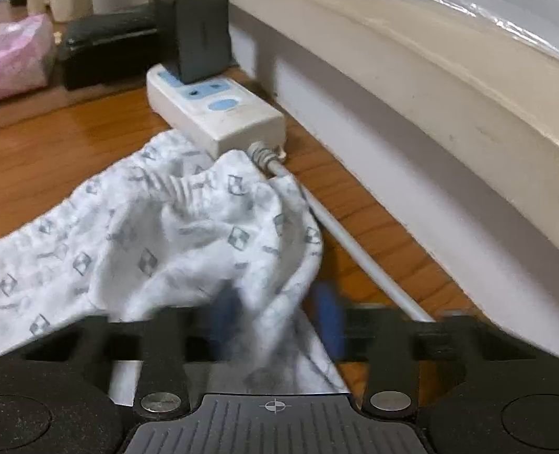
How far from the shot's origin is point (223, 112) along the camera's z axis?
23.8cm

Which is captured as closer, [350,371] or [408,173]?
[350,371]

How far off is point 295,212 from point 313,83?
0.110 meters

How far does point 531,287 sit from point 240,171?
15.3cm

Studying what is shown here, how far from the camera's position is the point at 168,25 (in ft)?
0.779

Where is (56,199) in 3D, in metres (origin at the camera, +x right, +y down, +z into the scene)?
(-0.140, -0.015, 0.217)

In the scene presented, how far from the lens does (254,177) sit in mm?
199

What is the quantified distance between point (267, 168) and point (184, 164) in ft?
0.160

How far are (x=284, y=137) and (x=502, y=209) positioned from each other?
0.145 meters

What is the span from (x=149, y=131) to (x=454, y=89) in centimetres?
21.9

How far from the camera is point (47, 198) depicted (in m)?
0.218

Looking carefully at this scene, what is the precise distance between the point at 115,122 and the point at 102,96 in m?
0.051

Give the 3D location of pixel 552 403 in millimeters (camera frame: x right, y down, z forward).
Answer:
(45, 30, 48)

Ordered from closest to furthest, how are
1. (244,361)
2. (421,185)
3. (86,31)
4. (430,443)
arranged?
(430,443) < (244,361) < (421,185) < (86,31)

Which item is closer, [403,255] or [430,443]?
[430,443]

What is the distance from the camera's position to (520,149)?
97mm

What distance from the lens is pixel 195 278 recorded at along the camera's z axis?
15.4 cm

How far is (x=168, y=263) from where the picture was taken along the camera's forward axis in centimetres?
16.2

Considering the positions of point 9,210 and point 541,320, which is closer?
point 541,320

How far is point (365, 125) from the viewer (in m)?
0.219

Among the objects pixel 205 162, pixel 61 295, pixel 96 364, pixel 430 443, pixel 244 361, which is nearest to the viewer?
pixel 430 443

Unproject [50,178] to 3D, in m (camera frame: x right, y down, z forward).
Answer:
(-0.155, -0.030, 0.231)

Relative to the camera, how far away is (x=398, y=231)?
21.0 centimetres
